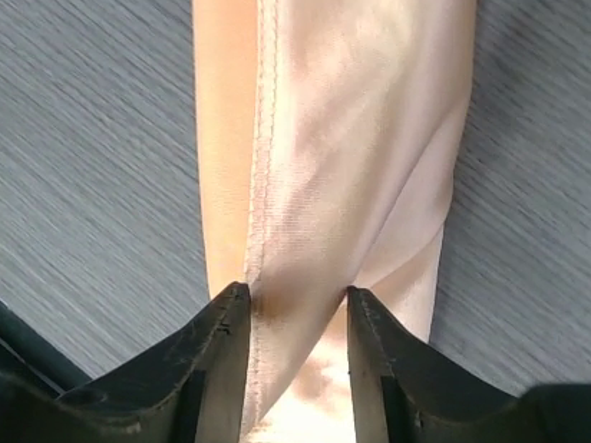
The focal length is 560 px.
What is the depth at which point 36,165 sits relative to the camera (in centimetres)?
22.9

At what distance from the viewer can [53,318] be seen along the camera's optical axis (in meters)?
0.26

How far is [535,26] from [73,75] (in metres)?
0.16

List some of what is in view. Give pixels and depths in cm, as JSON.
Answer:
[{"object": "napkin", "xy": [347, 60], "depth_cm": 13.5}]

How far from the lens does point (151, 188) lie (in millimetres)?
212

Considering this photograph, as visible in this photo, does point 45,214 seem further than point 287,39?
Yes

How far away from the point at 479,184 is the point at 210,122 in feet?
0.27

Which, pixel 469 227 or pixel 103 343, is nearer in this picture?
pixel 469 227

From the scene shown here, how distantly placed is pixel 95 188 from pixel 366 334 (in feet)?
0.50

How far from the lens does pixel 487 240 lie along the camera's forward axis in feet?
0.56

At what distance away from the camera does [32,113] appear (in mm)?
220

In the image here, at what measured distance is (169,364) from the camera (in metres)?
0.09

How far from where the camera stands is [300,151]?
140 mm

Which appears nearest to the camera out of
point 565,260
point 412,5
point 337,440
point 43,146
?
point 412,5

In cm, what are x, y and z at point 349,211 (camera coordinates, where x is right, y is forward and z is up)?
(1.4, 14.2, 0.2)

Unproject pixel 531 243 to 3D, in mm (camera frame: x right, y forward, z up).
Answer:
(71, 166, -6)

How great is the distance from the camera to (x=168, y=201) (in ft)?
0.69

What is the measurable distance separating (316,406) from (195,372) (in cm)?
11.1
